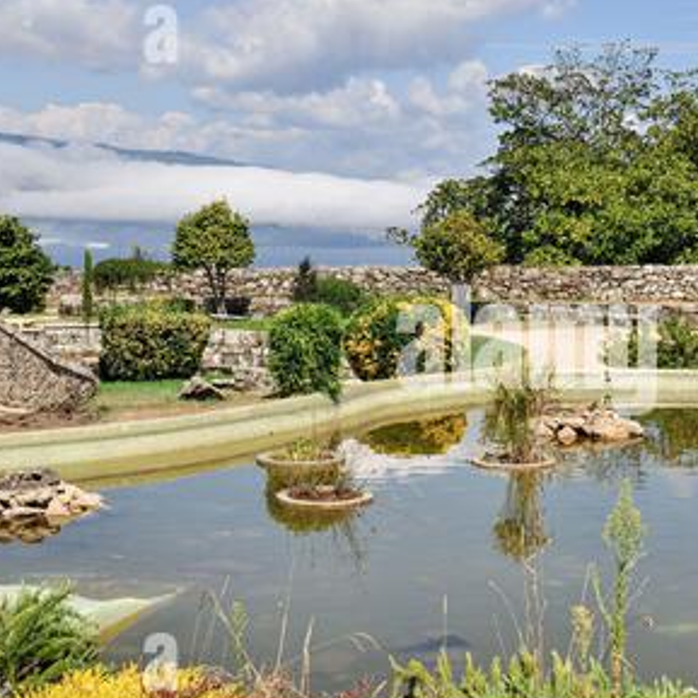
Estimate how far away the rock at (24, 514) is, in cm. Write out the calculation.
Opposite edges: (2, 514), (45, 512)
True size ≈ 34.9 cm
Apparent size = √((45 − 2)² + (514 − 512)²) = 43 px
Focal length ≈ 1180 px
Depth = focal length × true size / apparent size = 1180 × 34.9 / 43 = 957.7 cm
